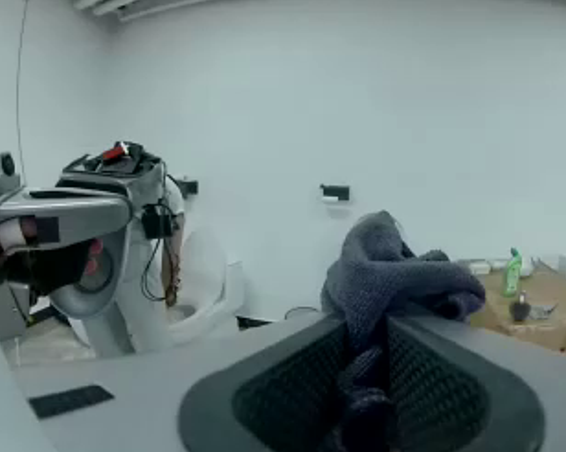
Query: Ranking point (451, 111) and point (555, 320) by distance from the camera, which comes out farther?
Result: Point (451, 111).
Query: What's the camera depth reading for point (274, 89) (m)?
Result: Around 1.72 m.
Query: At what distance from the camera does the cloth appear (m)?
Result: Around 0.10 m.
